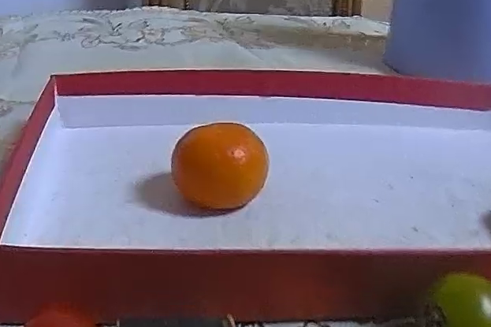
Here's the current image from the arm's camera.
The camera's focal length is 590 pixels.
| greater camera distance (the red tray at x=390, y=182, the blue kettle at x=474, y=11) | the blue kettle |
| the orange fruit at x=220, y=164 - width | 44 millimeters |
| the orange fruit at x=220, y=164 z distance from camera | 252 millimeters |
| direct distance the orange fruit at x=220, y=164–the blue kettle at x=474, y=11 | 320 millimeters |
